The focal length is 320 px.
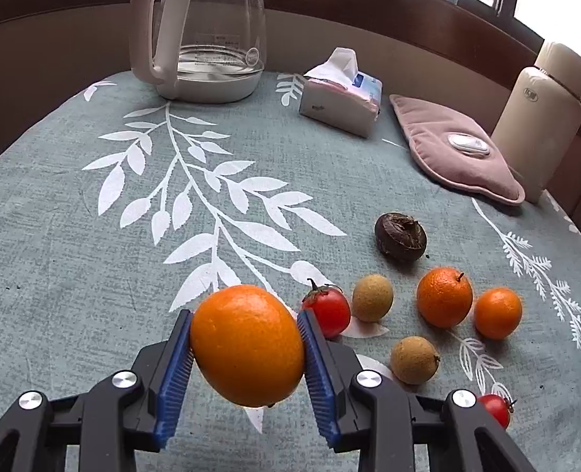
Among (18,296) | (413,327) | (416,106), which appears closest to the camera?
(18,296)

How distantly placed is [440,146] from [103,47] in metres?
0.59

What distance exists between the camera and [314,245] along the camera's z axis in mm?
223

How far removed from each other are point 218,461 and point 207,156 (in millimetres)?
230

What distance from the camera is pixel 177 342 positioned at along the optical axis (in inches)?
3.65

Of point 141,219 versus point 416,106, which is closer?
point 141,219

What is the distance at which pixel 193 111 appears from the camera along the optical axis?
329 mm

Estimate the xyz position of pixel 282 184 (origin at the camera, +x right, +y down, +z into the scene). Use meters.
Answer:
(-0.006, -0.042, 0.262)

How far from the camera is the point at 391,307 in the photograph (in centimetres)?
20.2

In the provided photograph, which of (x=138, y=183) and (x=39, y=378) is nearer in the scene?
(x=39, y=378)

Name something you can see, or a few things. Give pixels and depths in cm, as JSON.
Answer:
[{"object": "tan fruit", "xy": [372, 297], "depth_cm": 18.0}, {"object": "tablecloth", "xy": [39, 267], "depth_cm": 15.1}, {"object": "dark wrinkled fruit", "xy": [400, 237], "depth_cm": 22.4}, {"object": "red tomato", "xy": [327, 306], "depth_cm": 16.7}]

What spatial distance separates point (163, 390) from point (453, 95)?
2.311 ft

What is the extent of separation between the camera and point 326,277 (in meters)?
0.21

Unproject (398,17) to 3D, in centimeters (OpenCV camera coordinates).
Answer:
(21.1, -39.2, 46.9)

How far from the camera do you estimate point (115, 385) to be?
2.59 inches

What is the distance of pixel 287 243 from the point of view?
0.721 feet

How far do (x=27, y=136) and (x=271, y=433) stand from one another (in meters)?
0.32

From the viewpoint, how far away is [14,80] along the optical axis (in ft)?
1.48
